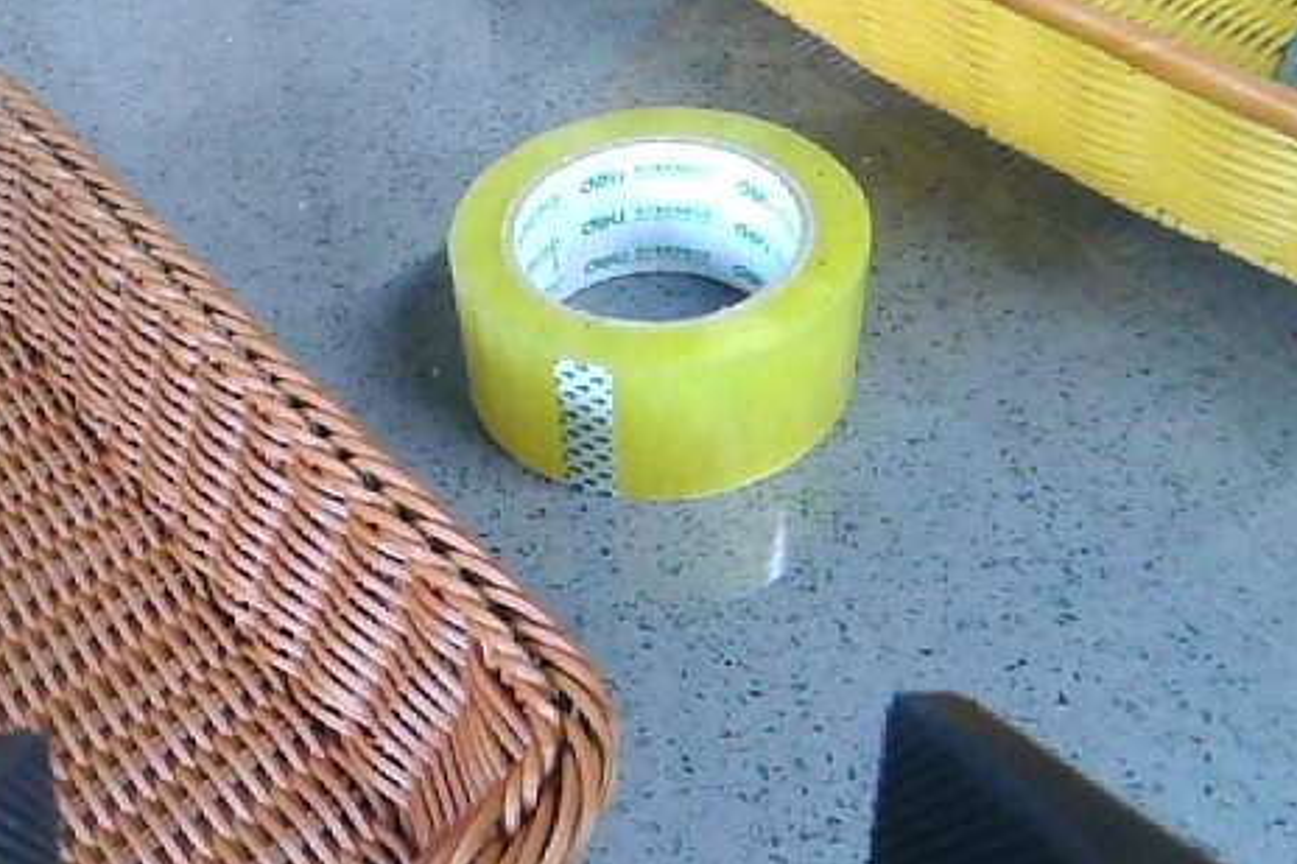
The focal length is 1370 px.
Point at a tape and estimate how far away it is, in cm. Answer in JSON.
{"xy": [689, 406], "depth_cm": 33.5}
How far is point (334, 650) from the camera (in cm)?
30.3
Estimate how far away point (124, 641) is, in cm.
33.0
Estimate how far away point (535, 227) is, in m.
0.389
